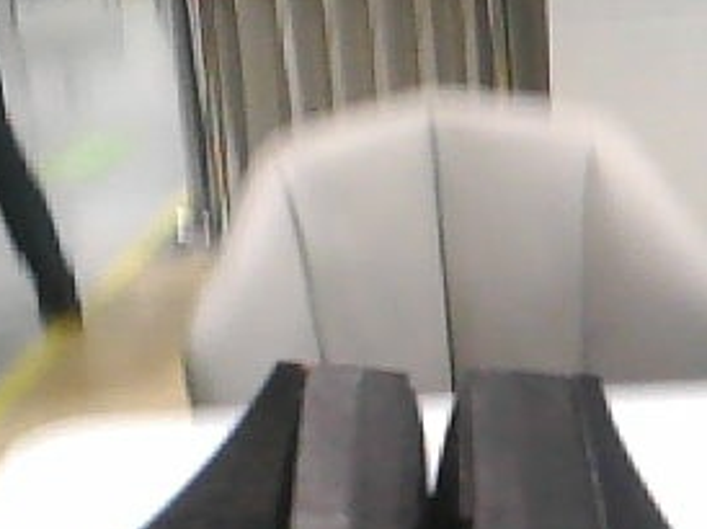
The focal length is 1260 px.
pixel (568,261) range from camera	1175 mm
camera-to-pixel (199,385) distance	1143 mm
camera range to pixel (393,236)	1205 mm
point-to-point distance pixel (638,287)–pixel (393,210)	243 mm
